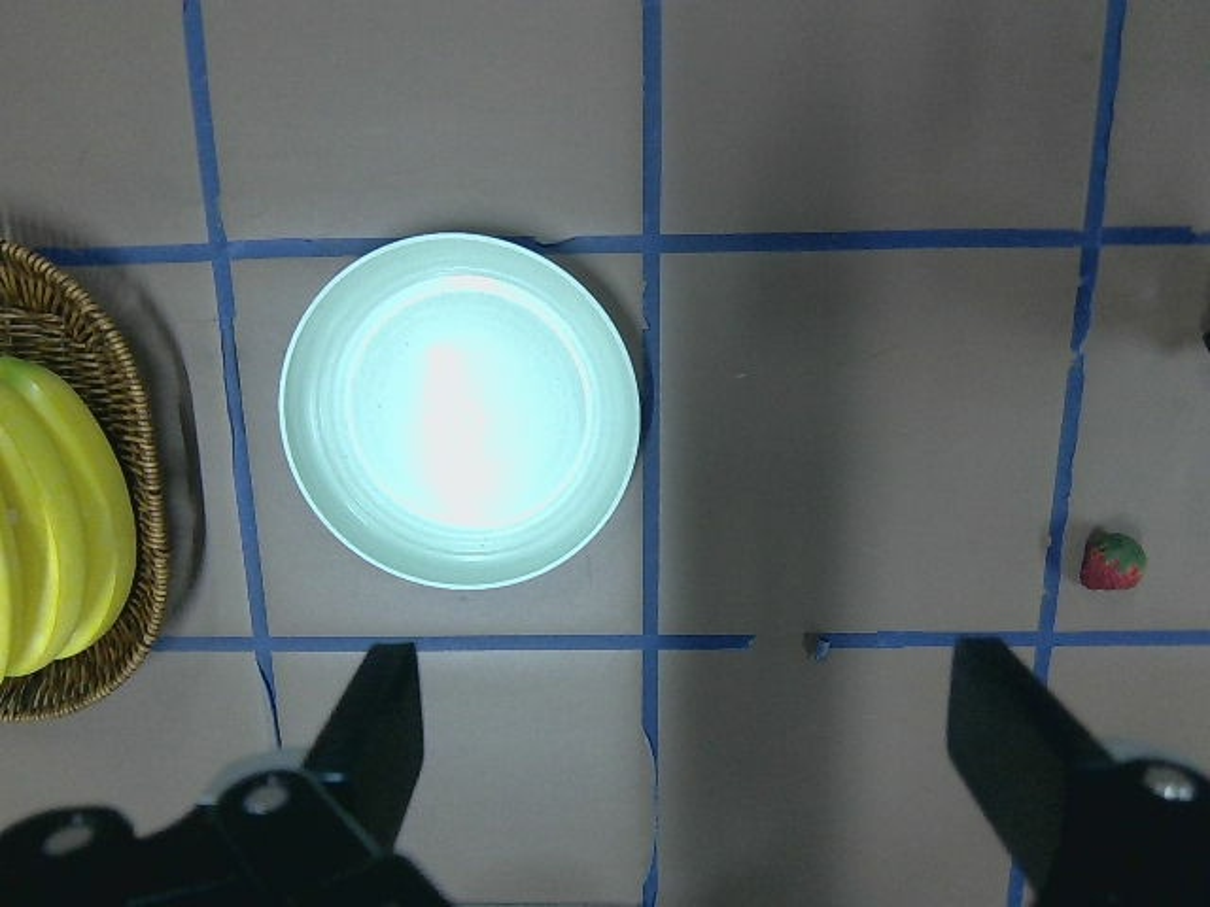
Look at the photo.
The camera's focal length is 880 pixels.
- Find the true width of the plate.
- 0.194 m
